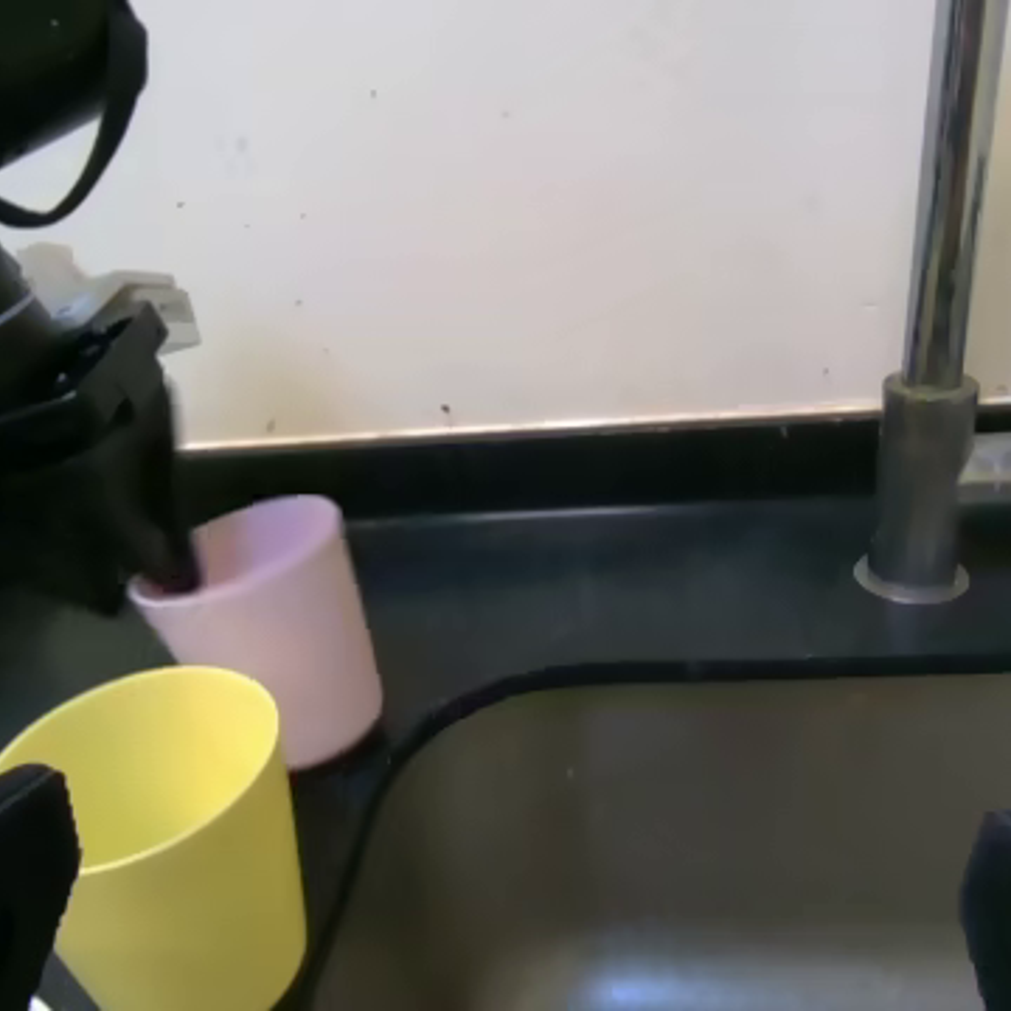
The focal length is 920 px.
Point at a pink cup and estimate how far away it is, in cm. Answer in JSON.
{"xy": [271, 622], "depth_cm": 30.8}
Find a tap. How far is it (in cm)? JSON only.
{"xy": [950, 467], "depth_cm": 37.1}
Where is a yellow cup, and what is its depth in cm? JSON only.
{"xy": [181, 925], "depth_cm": 21.9}
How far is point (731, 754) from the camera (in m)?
0.347
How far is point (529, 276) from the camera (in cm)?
46.1
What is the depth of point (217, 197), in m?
0.457
